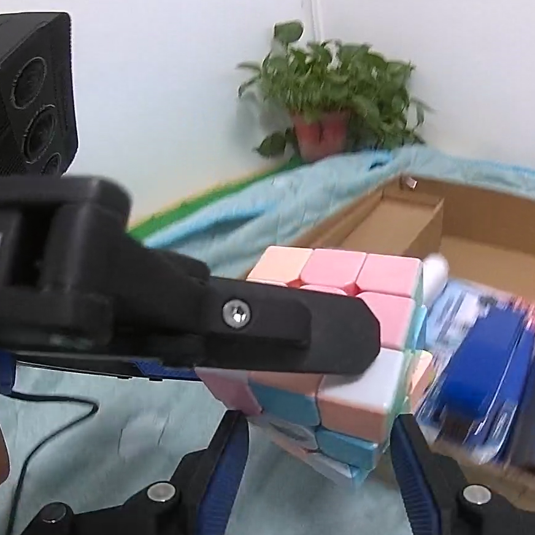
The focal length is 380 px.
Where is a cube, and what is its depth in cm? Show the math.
Pixel: (330, 267)
Edges: (306, 262), (358, 274)
Size in pixels = √((358 − 306)² + (274 − 262)²) = 53 px
Real size ≈ 1.8 cm
Depth = focal length × real size / size in pixels = 380 × 1.8 / 53 = 12.9 cm
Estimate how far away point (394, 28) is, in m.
0.709
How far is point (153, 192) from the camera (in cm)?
72.9
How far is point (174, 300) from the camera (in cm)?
6.4
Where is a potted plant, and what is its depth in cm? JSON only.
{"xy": [343, 96], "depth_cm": 68.4}
